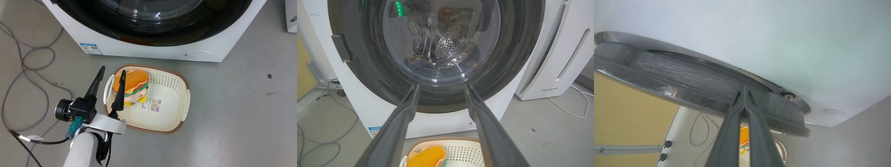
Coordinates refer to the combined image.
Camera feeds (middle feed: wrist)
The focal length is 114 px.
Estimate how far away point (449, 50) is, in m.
0.36
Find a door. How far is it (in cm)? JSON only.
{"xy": [505, 58], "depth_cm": 32.8}
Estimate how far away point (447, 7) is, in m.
0.29
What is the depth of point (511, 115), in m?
0.69
